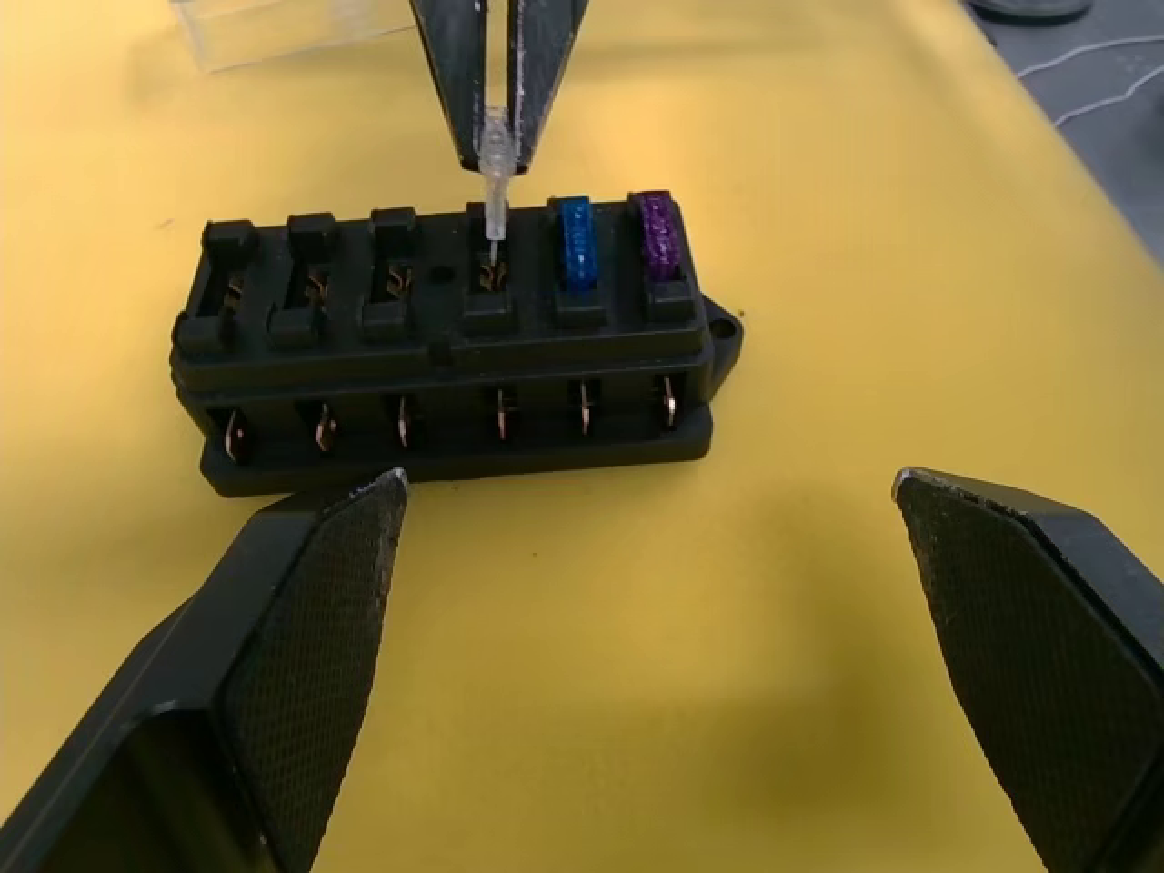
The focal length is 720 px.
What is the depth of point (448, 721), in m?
0.102
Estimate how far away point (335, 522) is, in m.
0.077
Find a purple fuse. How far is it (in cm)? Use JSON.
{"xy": [661, 235], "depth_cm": 11.8}
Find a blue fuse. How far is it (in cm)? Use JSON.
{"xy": [579, 250], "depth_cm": 11.6}
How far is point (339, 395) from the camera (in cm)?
11.4
